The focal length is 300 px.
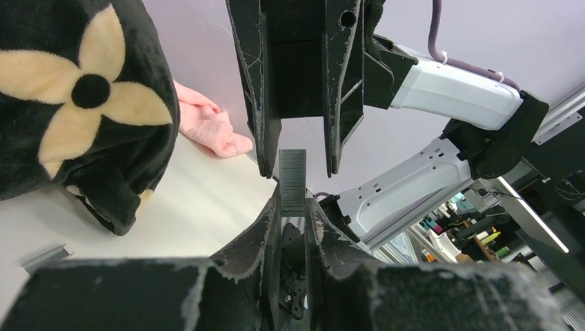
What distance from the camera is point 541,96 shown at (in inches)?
26.38

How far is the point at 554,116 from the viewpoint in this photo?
679 millimetres

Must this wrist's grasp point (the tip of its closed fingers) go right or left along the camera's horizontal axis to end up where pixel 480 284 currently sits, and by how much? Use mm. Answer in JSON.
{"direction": "right", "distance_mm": 22}

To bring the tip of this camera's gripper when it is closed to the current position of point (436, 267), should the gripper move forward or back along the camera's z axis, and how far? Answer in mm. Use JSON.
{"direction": "back", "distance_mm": 115}

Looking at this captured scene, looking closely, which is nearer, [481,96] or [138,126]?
[138,126]

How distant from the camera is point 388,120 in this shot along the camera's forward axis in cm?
72.9

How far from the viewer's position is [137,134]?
311mm

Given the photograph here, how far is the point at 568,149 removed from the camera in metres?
0.712

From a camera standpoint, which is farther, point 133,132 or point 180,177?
point 180,177

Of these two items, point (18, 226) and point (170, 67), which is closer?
point (18, 226)

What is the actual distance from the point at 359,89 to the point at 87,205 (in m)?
0.330

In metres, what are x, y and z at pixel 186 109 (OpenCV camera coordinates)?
(-0.237, -0.121, 0.637)

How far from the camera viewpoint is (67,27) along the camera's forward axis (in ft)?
0.824

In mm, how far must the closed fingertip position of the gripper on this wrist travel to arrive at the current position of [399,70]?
213

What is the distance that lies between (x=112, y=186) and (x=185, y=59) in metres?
0.512

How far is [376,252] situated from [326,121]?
0.824 metres

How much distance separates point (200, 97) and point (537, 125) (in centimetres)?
62.8

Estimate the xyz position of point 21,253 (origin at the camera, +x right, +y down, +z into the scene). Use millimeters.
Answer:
(-253, 80, 271)

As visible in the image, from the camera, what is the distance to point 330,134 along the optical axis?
14.1 centimetres

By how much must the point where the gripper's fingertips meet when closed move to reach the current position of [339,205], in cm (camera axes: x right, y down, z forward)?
(7.0, 4.4, 32.8)

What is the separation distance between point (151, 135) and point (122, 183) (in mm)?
58

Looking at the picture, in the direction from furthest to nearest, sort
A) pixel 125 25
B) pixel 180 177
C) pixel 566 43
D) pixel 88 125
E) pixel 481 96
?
1. pixel 566 43
2. pixel 180 177
3. pixel 481 96
4. pixel 125 25
5. pixel 88 125

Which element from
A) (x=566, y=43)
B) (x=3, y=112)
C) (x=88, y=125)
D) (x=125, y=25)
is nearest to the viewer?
(x=3, y=112)

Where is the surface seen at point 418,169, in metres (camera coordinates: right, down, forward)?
(0.180, 0.005, 0.442)

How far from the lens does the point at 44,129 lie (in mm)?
257

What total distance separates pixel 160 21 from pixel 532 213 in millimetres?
1140

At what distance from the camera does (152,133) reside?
32.2 centimetres
